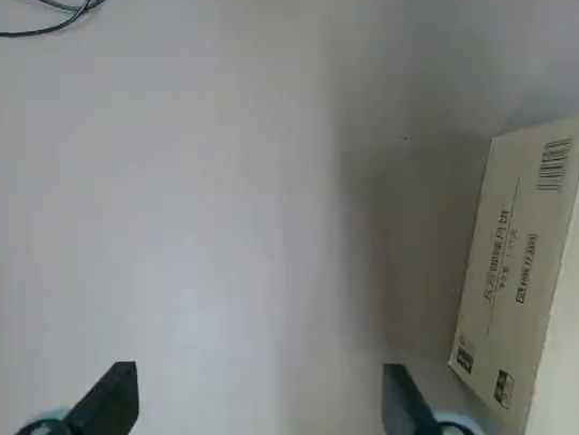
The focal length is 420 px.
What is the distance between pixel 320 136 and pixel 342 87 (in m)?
0.076

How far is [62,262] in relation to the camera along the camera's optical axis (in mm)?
607

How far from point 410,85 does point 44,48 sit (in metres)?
0.524

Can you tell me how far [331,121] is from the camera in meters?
0.601

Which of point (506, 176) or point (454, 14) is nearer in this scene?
point (506, 176)

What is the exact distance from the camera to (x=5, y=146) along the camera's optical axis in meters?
0.600

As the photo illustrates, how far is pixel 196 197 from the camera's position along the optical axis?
0.605 m

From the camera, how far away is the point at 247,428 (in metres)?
0.619

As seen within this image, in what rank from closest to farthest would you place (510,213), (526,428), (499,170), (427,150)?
(526,428) < (510,213) < (499,170) < (427,150)

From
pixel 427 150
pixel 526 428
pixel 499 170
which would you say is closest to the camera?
pixel 526 428

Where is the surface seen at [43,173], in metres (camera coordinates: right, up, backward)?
(-0.359, 0.064, -0.602)

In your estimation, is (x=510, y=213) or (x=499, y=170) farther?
(x=499, y=170)

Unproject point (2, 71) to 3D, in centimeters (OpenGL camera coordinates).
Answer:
(-41.2, 20.9, -59.7)

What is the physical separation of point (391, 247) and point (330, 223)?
9.6 centimetres

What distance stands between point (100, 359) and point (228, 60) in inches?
18.89

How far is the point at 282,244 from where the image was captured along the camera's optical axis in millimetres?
608

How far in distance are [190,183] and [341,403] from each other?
39.9 centimetres

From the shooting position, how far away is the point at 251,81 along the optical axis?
1.965 ft

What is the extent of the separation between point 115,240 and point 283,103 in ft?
1.035

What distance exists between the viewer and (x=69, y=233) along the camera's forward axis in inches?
23.86

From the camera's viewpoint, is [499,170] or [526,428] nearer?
[526,428]

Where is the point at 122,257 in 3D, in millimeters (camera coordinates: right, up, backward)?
(-246, -59, -608)

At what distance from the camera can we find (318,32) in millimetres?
596
